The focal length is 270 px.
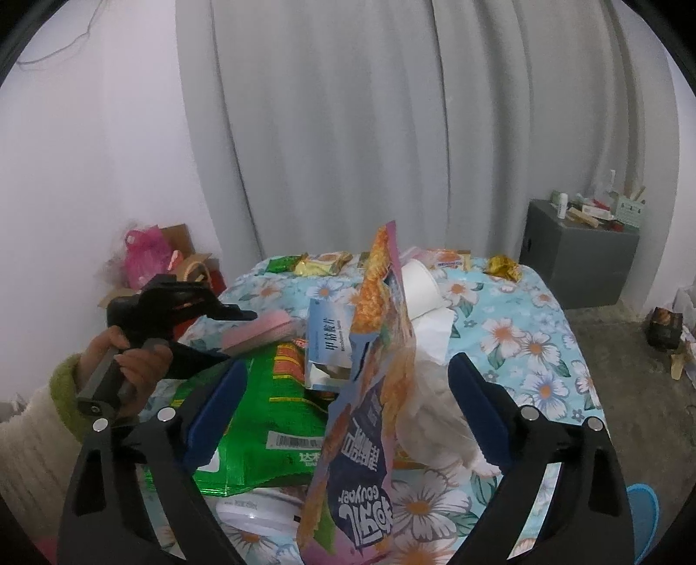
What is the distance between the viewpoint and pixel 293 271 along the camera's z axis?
0.490 m

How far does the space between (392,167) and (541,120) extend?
0.729 m

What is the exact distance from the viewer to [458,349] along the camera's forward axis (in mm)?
286

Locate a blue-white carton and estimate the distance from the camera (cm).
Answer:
(329, 339), 25.4 cm

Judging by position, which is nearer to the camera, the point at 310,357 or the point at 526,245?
the point at 310,357

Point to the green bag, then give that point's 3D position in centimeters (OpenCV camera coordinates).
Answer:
(270, 409), at (-5.7, 9.2, 18.1)

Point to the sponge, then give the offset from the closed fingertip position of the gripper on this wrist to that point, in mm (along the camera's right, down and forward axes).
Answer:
(257,328), offset (-93, 8, 137)

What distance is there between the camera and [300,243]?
1228 millimetres

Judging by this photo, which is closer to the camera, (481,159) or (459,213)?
(481,159)

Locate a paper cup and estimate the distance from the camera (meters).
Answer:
(418, 287), 0.302 meters

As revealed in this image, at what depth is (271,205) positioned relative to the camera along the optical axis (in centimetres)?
115.7

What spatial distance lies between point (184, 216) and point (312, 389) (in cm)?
112.5

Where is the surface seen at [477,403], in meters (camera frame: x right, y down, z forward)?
(0.046, 0.041, 0.079)

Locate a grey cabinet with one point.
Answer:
(579, 265)

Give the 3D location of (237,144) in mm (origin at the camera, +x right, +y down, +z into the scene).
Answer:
(-487, -641, 1015)

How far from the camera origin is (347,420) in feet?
0.320

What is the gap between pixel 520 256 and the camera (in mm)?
1115

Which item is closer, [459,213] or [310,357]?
[310,357]

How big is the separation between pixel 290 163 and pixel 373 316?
106.6 cm

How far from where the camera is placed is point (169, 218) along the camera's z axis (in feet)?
3.300

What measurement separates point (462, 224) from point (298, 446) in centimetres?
108.9

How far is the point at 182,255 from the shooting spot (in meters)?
1.018
